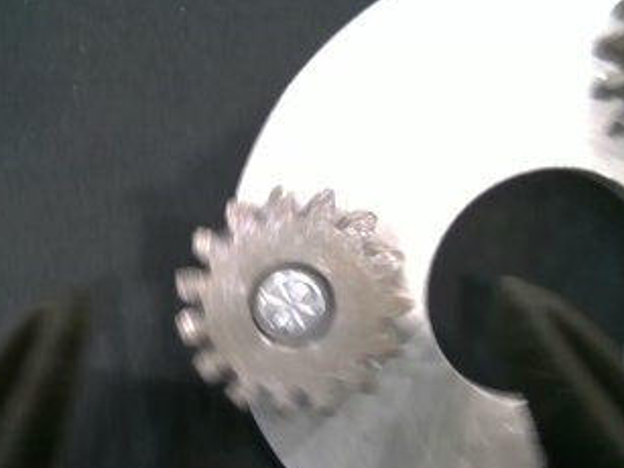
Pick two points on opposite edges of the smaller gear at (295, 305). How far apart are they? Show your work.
Real size ≈ 3.8 cm
Edge pixels: (295, 198), (295, 407)
Size in pixels = 407 − 198 = 209 px
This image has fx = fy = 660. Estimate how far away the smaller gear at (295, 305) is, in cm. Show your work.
Distance = focal length × real size / size in pixels = 660 × 3.8 / 209 = 12.0 cm
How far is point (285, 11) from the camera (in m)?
0.142
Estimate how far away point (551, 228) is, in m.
0.143
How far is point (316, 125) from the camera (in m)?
0.139
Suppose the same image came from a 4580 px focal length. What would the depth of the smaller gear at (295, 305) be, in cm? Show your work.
Distance = focal length × real size / size in pixels = 4580 × 3.8 / 209 = 83.3 cm
